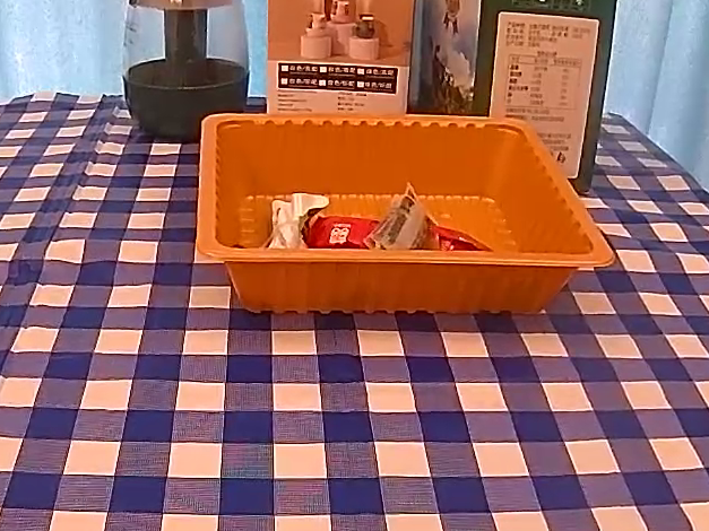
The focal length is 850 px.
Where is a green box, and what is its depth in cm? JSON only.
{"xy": [513, 52], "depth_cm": 65.3}
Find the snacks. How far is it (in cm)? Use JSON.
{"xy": [366, 224], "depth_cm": 60.7}
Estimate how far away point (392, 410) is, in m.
0.49
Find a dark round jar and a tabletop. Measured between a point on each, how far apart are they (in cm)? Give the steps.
Dark round jar: pixel (186, 52), depth ≈ 80.2 cm
Tabletop: pixel (287, 453), depth ≈ 46.2 cm
Offset across the image ≈ 37.8 cm
Depth offset = 80.2 - 46.2 = 34.0 cm
Distance = √(offset across the image² + depth offset²) = √(37.8² + 34.0²) = 50.8 cm
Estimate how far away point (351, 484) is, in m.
0.44
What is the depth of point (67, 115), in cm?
89.0
